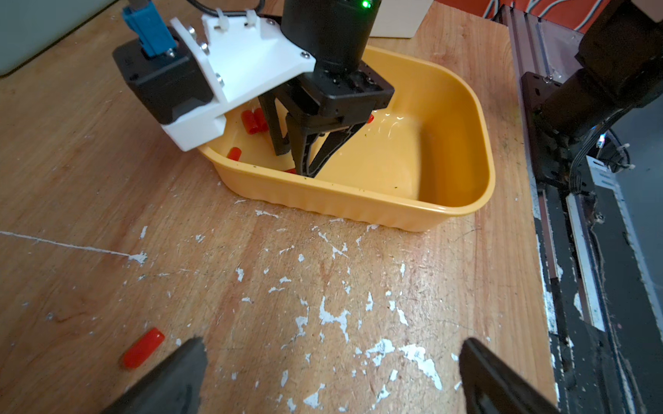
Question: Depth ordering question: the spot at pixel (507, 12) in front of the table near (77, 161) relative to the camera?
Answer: no

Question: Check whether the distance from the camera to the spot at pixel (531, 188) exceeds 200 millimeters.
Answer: yes

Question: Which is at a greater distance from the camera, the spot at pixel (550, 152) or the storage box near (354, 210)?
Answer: the spot at pixel (550, 152)

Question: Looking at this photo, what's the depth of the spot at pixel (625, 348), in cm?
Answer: 23.4 centimeters

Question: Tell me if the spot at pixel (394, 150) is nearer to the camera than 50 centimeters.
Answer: yes

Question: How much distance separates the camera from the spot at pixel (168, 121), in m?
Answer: 0.136 meters

